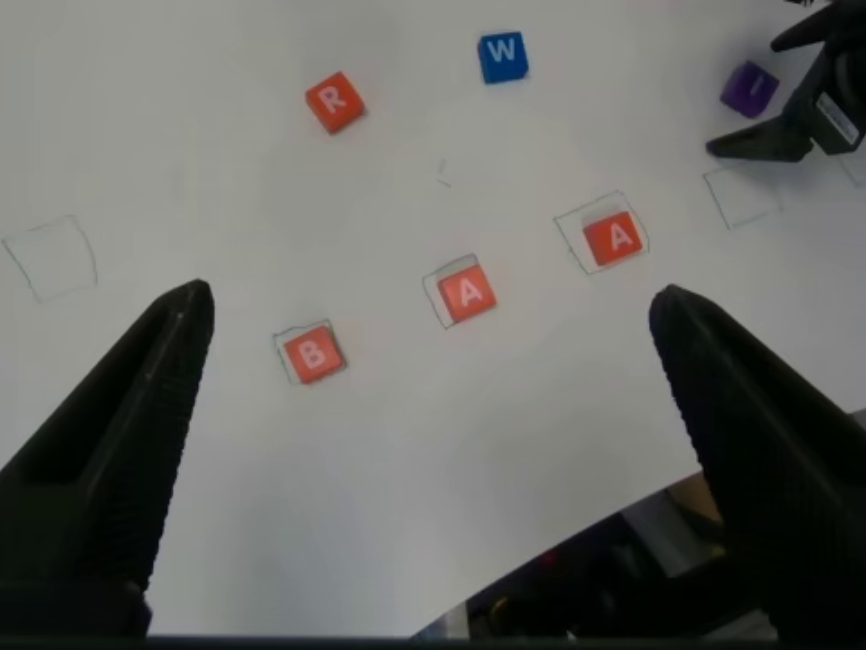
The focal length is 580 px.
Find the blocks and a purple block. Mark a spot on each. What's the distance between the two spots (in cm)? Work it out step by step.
Blocks: pixel (468, 291), depth ≈ 39.8 cm
Purple block: pixel (749, 87), depth ≈ 43.0 cm
Offset across the image ≈ 26.5 cm
Depth offset = 43.0 - 39.8 = 3.2 cm
Straight-line distance = sqrt(offset across the image^2 + depth offset^2) = sqrt(26.5^2 + 3.2^2) = 26.7 cm
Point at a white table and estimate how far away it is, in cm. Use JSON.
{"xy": [177, 145], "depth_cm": 40.3}
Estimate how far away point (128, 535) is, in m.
0.085
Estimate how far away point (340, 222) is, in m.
0.408
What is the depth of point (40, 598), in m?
0.064
